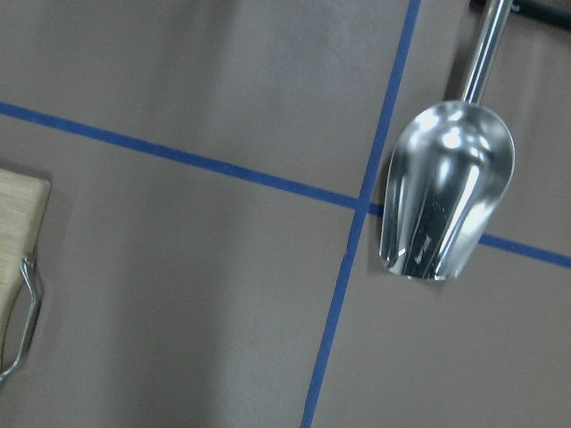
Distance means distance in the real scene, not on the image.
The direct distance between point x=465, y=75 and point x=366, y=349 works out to 10 in.
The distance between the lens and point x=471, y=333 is 14 in.
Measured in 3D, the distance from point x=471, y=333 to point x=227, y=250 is 9 in.
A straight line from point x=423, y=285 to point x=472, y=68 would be 7 in long.
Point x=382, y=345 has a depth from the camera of 14 in.
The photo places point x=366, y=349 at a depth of 14 in.
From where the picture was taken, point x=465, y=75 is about 13 in away.
